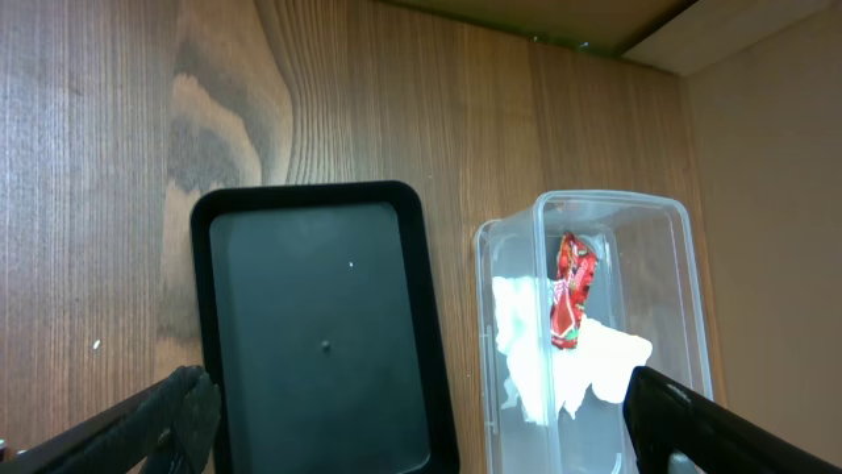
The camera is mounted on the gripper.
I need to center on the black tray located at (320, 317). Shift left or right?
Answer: left
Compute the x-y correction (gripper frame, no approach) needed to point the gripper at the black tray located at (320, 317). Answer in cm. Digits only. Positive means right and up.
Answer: (-8.8, -15.6)
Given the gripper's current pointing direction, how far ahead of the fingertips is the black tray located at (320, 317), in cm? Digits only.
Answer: 23.4
